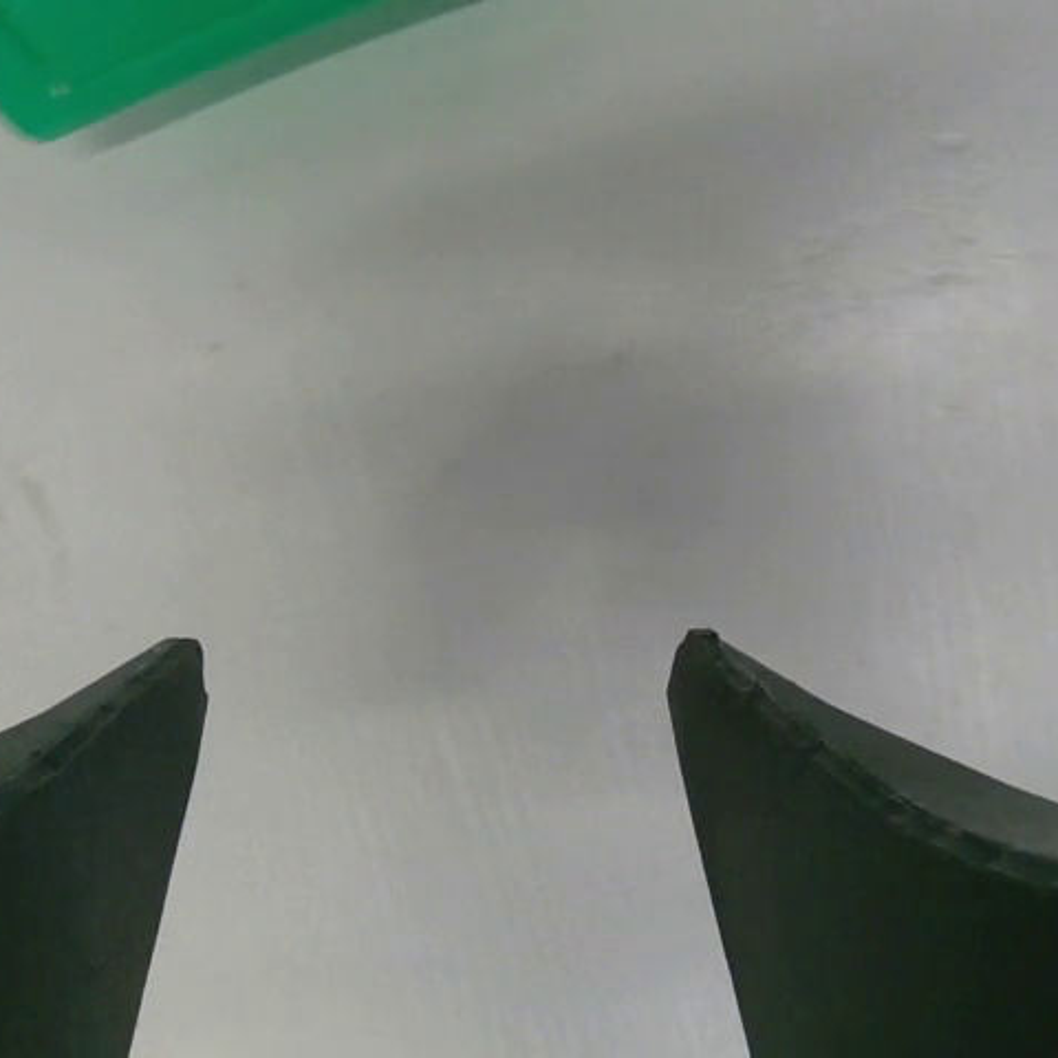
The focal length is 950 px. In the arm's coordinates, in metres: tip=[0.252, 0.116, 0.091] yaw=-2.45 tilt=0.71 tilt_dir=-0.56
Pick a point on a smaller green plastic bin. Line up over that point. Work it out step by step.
Smaller green plastic bin: at (69, 60)
Spot straight below the gripper: (530, 543)
Gap right in the image ≈ -0.089 m
Gap up in the image ≈ 0.104 m
Image right, in the arm's axes = (cos(yaw), sin(yaw)) = (cos(-2.45), sin(-2.45)) = (-0.770, -0.638)
Image up, in the arm's axes = (-sin(yaw), cos(yaw)) = (0.638, -0.770)
Move = gap right × image right + gap up × image up = -0.089 × (-0.770, -0.638) + 0.104 × (0.638, -0.770) = (0.135, -0.023) m
Target = tip + move = (0.252, 0.116) + (0.135, -0.023) = (0.387, 0.093) m
Length of the move = √(0.135² + (-0.023)²) = 0.137 m
Already lined up (within 0.02 m)? 0.137 ≥ 0.02, so no
